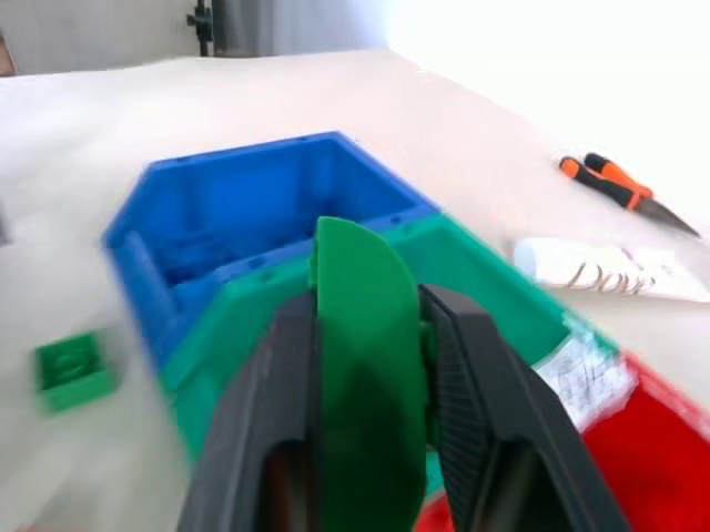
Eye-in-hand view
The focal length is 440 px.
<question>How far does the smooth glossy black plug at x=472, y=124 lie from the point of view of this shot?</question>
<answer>I can't answer that: there isn't a smooth glossy black plug in the photo.</answer>
